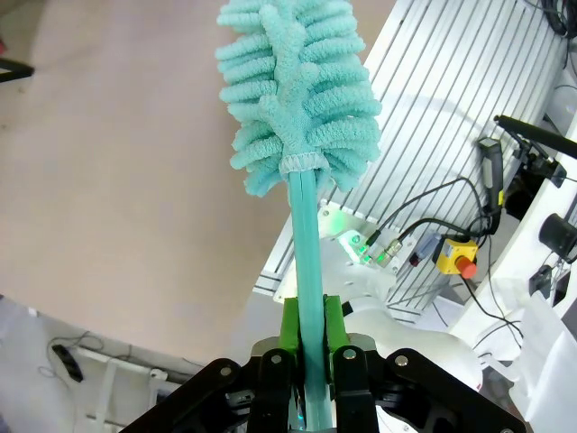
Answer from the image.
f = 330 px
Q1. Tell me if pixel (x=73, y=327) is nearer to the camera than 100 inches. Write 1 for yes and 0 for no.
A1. 1

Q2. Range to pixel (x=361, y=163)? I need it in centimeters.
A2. Approximately 12.6 centimeters.

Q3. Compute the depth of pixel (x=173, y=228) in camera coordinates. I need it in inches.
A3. Looks like 16.8 inches.

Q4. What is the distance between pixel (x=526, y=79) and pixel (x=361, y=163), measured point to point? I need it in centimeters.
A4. Looks like 71.3 centimeters.

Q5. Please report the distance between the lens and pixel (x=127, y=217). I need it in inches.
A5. Somewhere near 16.1 inches.

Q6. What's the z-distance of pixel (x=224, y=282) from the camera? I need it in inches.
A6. Around 19.0 inches.

